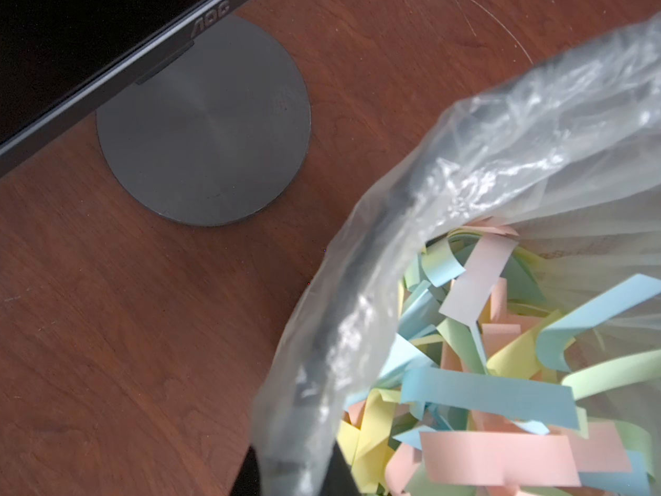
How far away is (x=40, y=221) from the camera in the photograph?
0.281 metres

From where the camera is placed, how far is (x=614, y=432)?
0.176 meters

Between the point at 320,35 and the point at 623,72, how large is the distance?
1.027ft

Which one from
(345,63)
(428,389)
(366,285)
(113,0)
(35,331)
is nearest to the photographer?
(366,285)

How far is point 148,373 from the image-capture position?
293 mm

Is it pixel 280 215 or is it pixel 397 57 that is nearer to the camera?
pixel 280 215

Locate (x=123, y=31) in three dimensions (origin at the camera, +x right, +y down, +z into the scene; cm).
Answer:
(-8.3, -8.1, 13.1)

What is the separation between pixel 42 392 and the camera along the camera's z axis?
275 mm

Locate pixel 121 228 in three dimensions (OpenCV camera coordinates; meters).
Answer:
(-0.186, -0.017, 0.295)

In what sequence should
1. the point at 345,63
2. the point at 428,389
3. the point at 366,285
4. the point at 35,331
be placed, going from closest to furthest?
the point at 366,285, the point at 428,389, the point at 35,331, the point at 345,63

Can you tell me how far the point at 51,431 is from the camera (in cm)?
27.5

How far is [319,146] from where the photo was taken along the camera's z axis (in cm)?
33.6

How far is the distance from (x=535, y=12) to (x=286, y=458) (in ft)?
1.584

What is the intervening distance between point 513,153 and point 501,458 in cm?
13.2

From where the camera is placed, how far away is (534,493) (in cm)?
20.9

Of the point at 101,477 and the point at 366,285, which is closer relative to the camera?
the point at 366,285

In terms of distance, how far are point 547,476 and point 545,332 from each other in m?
0.065

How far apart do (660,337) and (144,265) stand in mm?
341

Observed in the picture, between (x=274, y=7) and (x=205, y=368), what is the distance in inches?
12.92

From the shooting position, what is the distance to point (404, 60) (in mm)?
358

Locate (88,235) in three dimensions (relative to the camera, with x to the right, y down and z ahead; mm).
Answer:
(-212, -10, 289)

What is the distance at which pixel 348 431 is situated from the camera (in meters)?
0.200

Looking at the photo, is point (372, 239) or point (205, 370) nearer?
point (372, 239)
